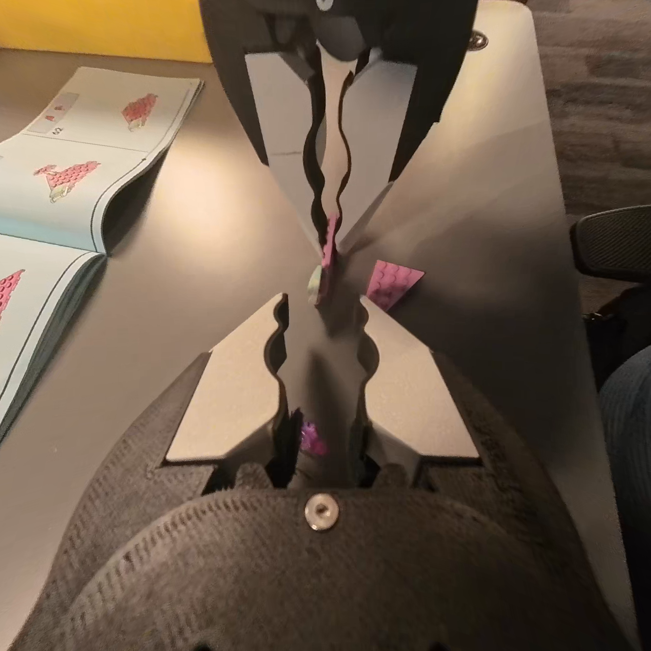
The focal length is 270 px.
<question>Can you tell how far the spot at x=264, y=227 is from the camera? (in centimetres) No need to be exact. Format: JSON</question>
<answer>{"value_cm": 19}</answer>
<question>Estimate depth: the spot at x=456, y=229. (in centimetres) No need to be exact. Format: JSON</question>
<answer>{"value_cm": 19}</answer>
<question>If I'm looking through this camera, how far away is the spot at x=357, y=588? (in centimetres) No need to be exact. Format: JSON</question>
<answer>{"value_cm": 4}</answer>
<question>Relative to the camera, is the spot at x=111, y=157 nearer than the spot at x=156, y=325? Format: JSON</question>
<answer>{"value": false}</answer>
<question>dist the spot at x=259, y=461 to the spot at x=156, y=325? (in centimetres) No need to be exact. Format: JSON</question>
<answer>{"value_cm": 14}</answer>
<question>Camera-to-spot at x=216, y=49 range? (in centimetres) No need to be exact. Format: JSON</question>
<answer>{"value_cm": 10}</answer>
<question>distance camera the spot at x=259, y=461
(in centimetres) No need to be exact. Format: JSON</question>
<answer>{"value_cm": 7}</answer>
